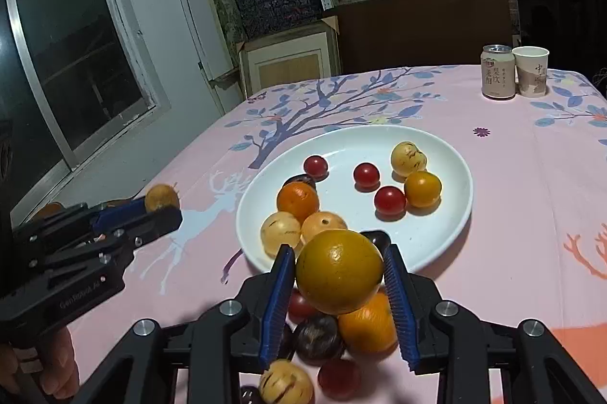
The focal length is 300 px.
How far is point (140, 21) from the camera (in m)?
1.08
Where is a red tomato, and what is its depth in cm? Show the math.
Location: (390, 200)
Edges: (374, 201), (405, 201)
Apparent size = 405 - 374 = 31 px
True size ≈ 3.2 cm
Depth = focal length · true size / apparent size = 300 · 3.2 / 31 = 31.0 cm
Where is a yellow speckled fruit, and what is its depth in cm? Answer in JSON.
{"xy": [339, 267], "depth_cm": 11.2}
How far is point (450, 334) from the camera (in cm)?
6.9
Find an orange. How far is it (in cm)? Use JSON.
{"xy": [368, 330], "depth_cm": 18.3}
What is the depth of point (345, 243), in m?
0.12
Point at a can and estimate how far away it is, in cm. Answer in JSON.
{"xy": [497, 59], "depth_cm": 42.9}
